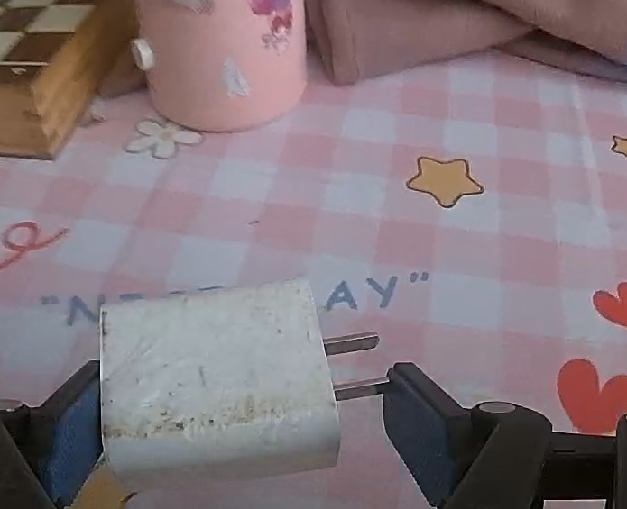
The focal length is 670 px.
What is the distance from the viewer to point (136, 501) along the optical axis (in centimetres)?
19.9

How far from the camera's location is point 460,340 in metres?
0.24

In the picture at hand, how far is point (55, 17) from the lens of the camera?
0.32 metres

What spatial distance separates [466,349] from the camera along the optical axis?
0.787 ft

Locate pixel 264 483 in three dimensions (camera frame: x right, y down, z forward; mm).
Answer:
(-14, 72, 205)

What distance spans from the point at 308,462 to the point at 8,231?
213 mm

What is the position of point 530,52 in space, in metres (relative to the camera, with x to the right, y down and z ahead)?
(0.128, -0.115, 0.366)

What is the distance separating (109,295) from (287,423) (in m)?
0.16

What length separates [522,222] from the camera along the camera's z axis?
28.3cm

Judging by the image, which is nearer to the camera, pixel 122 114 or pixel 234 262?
pixel 234 262

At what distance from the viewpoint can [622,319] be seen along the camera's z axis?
0.812 feet

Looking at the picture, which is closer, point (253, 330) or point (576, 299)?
point (253, 330)

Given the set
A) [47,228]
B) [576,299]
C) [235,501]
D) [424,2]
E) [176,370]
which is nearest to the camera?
[176,370]

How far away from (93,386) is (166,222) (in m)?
0.17

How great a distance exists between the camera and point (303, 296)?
0.437ft

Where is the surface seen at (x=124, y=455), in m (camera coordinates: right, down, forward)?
(-0.032, 0.035, 0.111)

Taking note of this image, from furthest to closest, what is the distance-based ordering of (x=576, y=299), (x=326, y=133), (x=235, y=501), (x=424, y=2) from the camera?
1. (x=424, y=2)
2. (x=326, y=133)
3. (x=576, y=299)
4. (x=235, y=501)

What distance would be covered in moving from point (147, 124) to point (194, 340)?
22.9 cm

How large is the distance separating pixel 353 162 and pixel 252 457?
210 mm

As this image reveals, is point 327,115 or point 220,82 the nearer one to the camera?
point 220,82

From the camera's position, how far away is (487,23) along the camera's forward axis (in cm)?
35.6

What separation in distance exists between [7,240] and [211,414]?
200mm

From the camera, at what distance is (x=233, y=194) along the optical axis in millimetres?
294
